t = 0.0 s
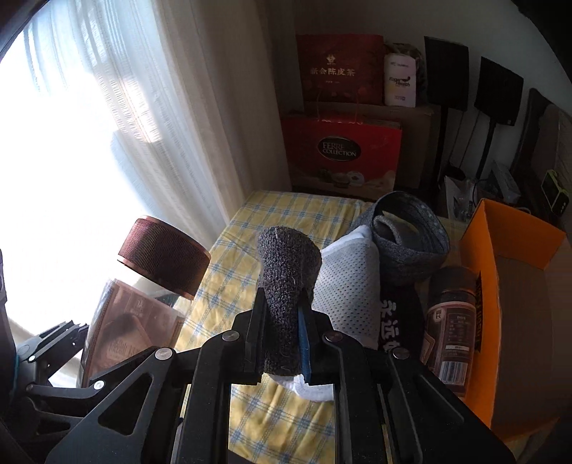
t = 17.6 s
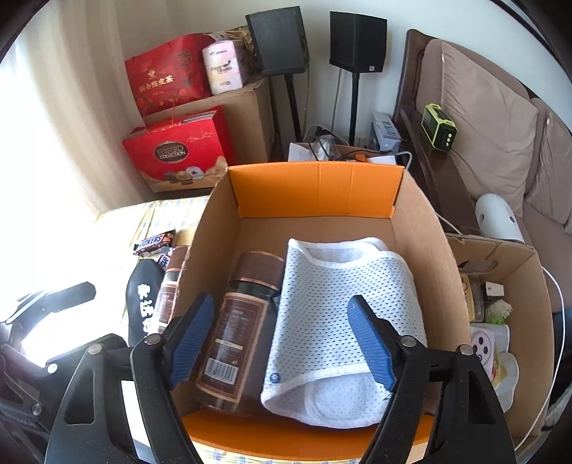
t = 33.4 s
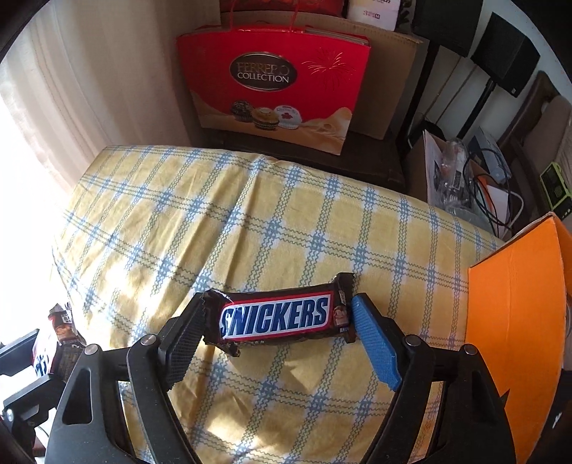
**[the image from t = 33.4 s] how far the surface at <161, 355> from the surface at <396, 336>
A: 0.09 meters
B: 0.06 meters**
A

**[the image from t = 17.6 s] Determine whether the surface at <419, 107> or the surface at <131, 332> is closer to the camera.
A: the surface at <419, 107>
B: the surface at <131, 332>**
B

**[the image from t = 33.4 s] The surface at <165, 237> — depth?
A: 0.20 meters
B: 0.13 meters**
B

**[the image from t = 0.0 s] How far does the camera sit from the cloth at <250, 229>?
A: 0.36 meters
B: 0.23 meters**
A

